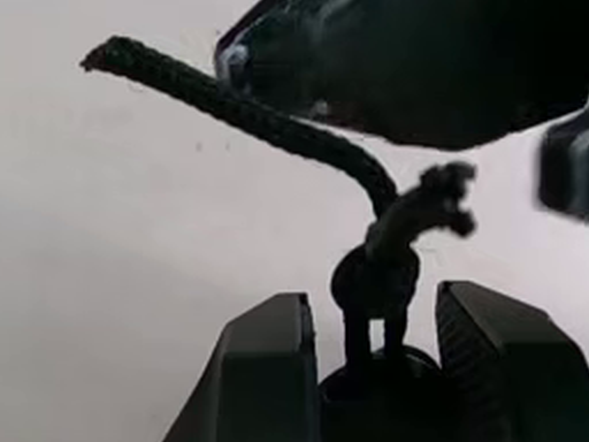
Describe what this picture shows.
A bent, knotted piece of cord stands up between two gripper jaws at the bottom, with a large smooth shape at the upper right and a plain surface behind.
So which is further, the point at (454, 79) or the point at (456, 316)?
the point at (454, 79)
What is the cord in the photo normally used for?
A cord is normally used for tying or fastening things.
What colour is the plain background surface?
The background is pale grey with a slight pinkish tint.
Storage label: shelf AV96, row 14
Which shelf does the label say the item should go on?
The item should go on shelf AV96.
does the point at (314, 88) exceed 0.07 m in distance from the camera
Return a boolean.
true
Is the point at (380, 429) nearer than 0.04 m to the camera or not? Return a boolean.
false
